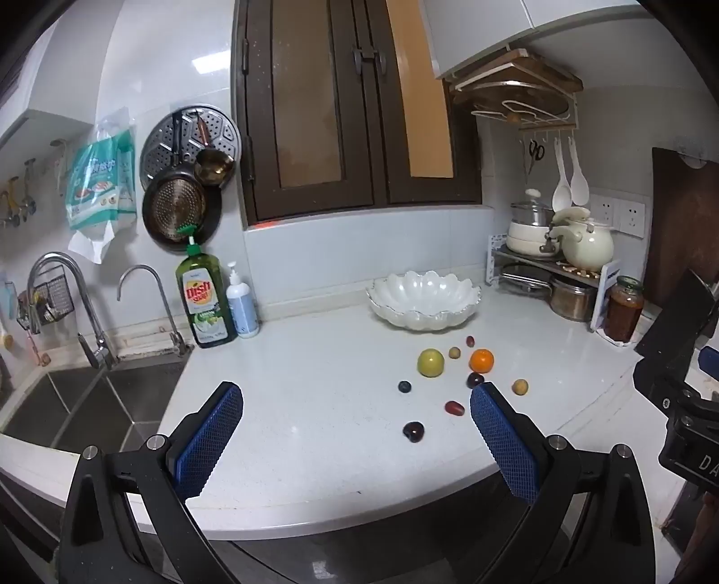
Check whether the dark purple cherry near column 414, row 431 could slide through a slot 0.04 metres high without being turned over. Yes
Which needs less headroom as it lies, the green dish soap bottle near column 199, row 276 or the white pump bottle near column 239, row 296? The white pump bottle
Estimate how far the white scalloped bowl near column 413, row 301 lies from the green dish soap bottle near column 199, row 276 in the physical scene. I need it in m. 0.55 metres
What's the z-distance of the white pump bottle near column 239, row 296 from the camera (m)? 0.61 metres
